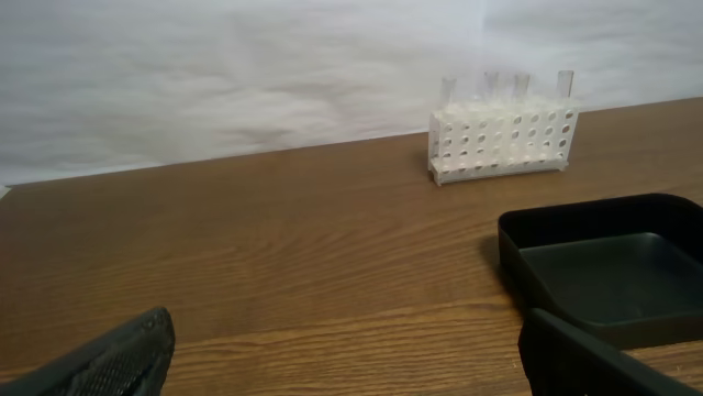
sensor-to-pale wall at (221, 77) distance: 55.9 cm
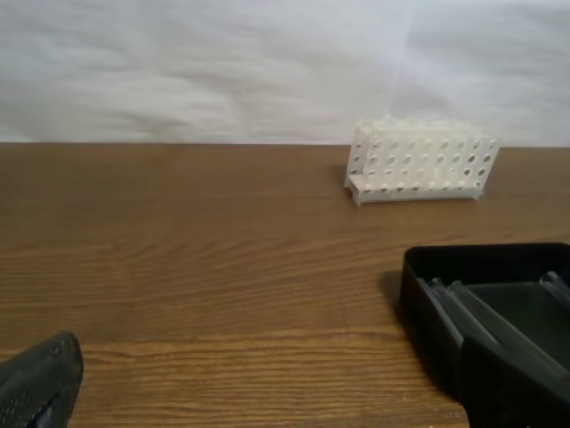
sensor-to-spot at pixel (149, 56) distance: 53.2 cm
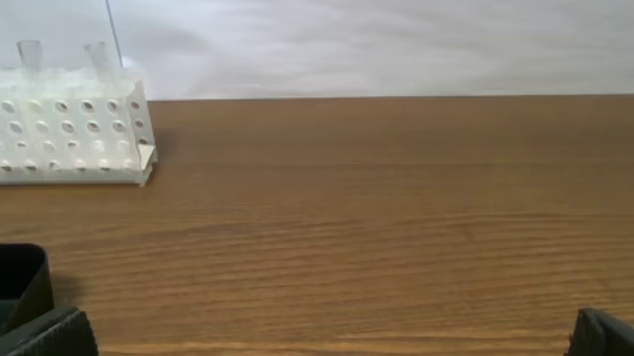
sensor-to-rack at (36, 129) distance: 43.1 cm
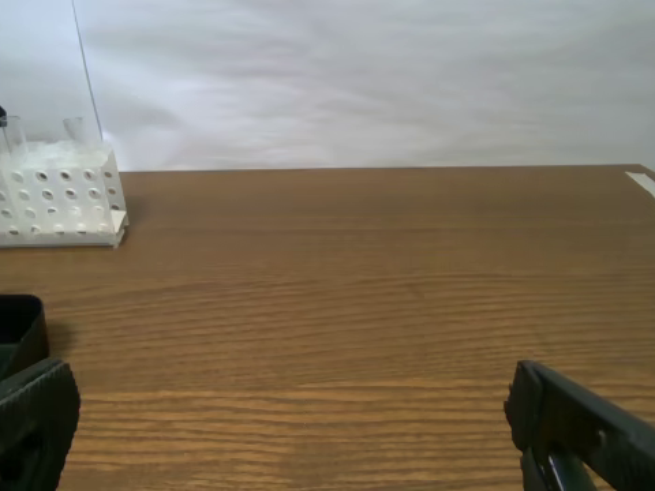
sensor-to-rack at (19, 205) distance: 40.5 cm
